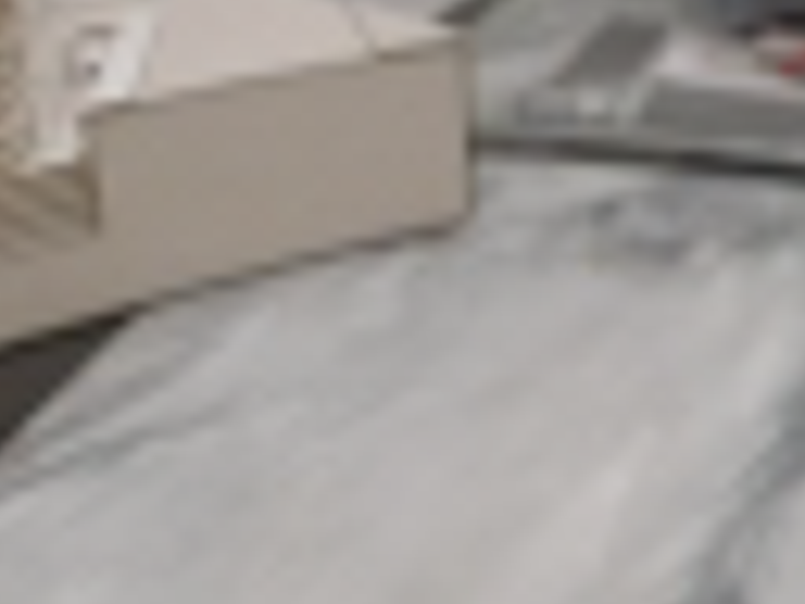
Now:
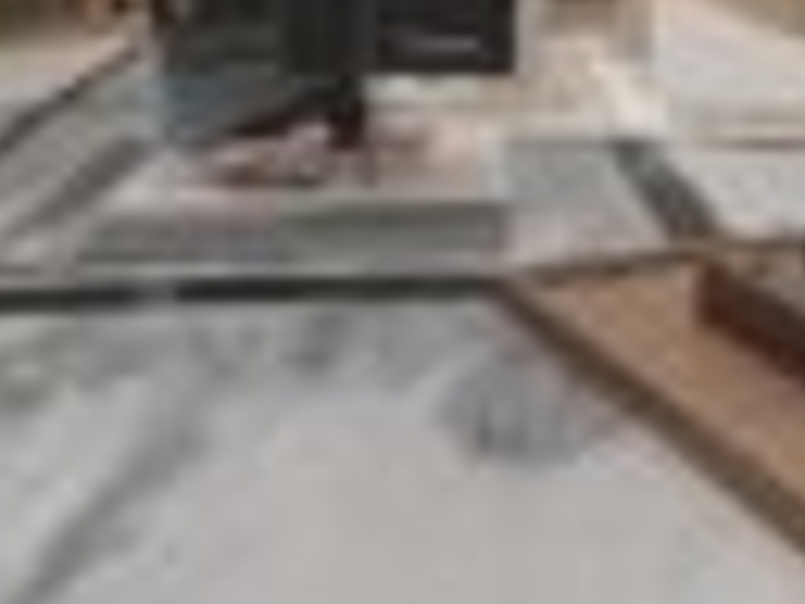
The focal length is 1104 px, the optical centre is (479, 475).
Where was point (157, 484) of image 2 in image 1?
out of view
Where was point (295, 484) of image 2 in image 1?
out of view
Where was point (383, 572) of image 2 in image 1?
out of view
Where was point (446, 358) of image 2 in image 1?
out of view
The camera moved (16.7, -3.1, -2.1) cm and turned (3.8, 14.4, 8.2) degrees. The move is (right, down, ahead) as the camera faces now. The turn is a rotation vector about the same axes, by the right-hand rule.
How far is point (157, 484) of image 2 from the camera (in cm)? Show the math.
Match in image 1: out of view, so can't triangulate
Depth by eye: about 43.2 cm
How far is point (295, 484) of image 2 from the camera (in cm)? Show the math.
Match in image 1: out of view, so can't triangulate
Depth by eye: about 43.3 cm
